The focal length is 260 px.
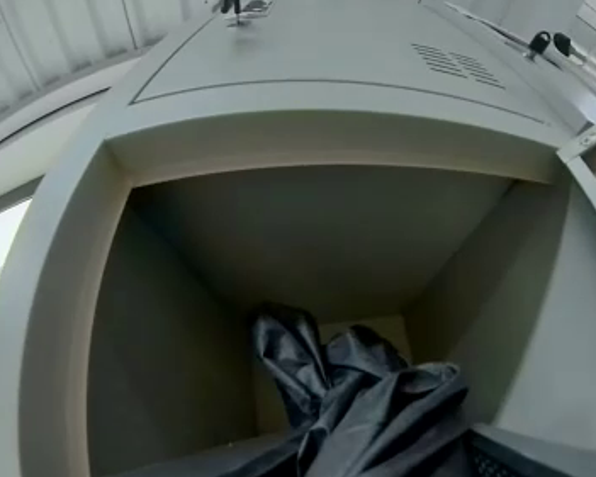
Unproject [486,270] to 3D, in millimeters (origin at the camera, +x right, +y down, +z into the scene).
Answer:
(177, 25, 198)

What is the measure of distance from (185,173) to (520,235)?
224mm

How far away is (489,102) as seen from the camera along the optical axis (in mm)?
125

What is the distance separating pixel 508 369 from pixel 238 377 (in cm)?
32.4

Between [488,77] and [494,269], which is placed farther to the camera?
[494,269]

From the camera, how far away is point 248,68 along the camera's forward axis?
13.8 cm

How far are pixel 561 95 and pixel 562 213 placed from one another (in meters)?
0.142

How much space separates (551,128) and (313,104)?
0.158 m

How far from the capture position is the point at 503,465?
1.75 inches

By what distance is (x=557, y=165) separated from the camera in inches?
4.31

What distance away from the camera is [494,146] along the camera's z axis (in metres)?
0.111

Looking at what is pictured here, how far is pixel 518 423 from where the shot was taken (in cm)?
13.6

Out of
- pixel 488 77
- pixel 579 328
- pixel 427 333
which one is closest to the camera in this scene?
pixel 579 328

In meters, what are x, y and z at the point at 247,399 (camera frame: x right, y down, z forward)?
(-0.083, 0.220, 0.325)

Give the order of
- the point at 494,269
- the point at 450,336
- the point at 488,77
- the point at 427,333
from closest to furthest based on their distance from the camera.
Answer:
the point at 488,77 < the point at 494,269 < the point at 450,336 < the point at 427,333

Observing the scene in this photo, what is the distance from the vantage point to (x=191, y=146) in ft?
0.375

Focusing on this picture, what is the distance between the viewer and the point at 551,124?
0.121 metres

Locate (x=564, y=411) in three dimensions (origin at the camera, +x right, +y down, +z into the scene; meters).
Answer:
(0.186, 0.120, 0.090)

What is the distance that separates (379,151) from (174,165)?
0.092m

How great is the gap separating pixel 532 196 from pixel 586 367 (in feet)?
0.426

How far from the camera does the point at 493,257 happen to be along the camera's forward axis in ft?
0.619

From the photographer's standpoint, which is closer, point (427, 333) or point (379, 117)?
point (379, 117)
